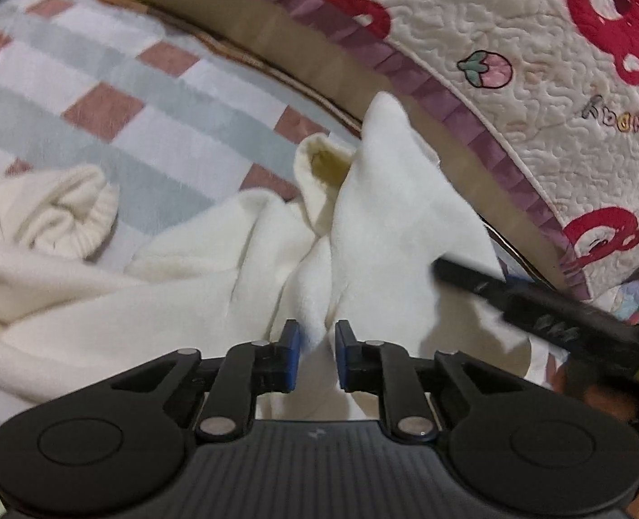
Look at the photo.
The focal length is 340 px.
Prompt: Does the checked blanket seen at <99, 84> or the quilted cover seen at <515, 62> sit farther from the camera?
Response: quilted cover

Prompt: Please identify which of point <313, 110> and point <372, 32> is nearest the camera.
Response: point <372, 32>

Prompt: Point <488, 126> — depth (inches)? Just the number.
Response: 17.6

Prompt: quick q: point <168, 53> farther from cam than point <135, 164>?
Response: Yes

